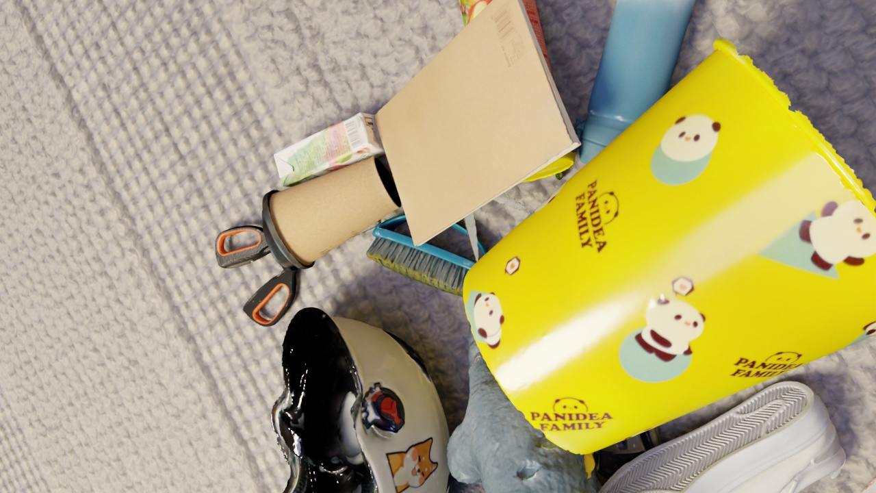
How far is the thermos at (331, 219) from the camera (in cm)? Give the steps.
Edges: (267, 242), (399, 195)
Physical size across the line of sight ≈ 14.9 cm
Size in the image = √((399 - 267)² + (242 - 195)²) = 140 px
Focal length ≈ 630 px
Distance from the camera = focal length · physical size / size in the image = 630 · 14.9 / 140 = 67.0 cm
